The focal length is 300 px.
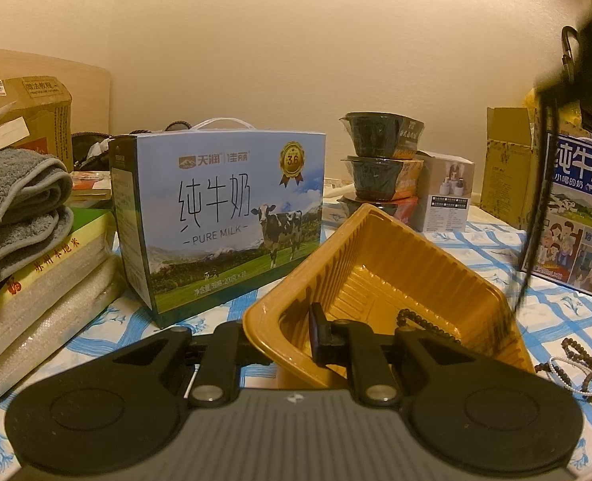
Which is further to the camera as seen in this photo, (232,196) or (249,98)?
(249,98)

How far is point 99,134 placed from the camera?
0.95m

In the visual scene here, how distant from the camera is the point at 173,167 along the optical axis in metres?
0.25

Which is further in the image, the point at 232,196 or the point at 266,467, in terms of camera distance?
the point at 232,196

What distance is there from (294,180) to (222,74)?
3.125ft

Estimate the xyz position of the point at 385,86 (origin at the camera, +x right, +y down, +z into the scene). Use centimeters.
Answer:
(37.6, -64.4, 108.8)

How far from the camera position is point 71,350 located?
23.1cm

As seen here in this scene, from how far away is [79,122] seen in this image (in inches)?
34.22

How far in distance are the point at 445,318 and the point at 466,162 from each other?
46.3 cm

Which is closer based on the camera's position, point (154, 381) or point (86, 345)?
point (154, 381)

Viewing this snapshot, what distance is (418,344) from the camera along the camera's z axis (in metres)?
0.08

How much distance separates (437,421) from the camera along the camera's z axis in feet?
0.16

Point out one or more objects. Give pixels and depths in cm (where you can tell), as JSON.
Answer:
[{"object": "dark bead strand", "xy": [418, 322]}, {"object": "blue milk carton", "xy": [223, 222], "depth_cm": 31.7}, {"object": "small white box", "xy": [448, 194], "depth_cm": 62.6}, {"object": "orange plastic tray", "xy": [386, 278], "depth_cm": 33.8}]

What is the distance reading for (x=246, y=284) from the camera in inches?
14.49

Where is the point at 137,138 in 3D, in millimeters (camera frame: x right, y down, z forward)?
(-137, -88, 219)

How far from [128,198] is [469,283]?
382 millimetres

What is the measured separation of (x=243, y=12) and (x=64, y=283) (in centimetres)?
122.3

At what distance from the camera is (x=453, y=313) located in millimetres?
314
